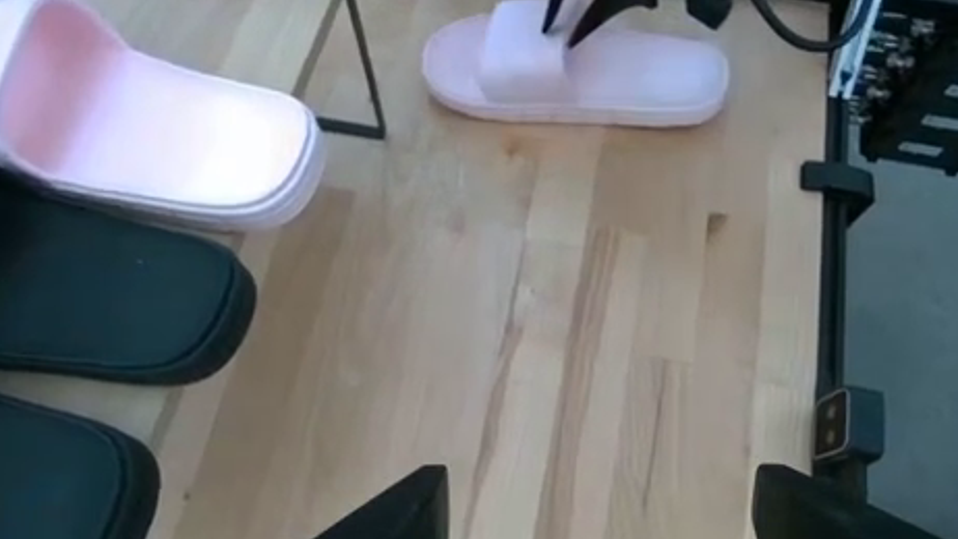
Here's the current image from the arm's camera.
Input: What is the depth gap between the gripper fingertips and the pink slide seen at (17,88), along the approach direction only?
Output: 252 millimeters along the approach axis.
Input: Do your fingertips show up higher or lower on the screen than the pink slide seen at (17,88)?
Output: In the picture, the fingertips appear lower than the pink slide seen at (17,88).
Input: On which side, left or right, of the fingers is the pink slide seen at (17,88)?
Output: Hmm, left.
